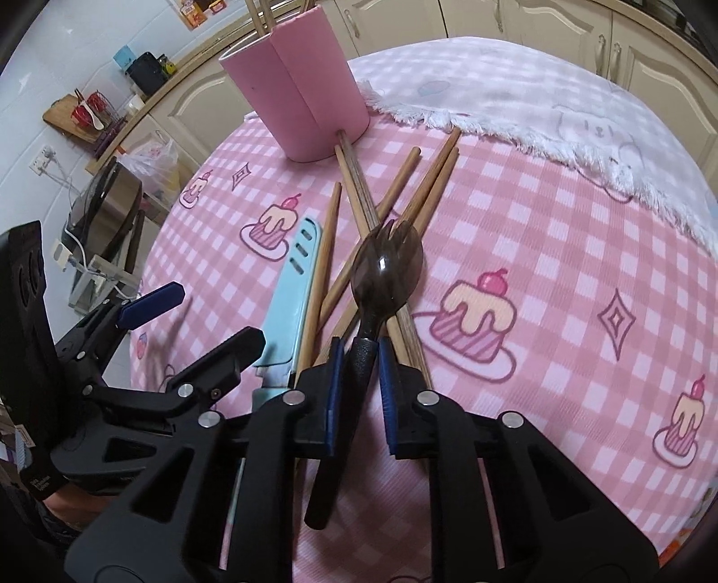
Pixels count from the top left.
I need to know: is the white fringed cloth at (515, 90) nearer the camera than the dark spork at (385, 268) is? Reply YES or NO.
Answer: NO
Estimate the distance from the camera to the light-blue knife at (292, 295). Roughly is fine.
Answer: approx. 15 cm
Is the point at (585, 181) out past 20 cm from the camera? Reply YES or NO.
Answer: NO
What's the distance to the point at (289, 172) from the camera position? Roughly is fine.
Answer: approx. 21 cm
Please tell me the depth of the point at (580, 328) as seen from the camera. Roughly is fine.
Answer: approx. 10 cm
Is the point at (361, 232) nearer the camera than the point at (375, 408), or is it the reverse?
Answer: the point at (375, 408)
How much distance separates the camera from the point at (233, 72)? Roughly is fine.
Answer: approx. 13 cm
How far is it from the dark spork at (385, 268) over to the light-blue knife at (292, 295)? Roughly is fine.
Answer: approx. 6 cm
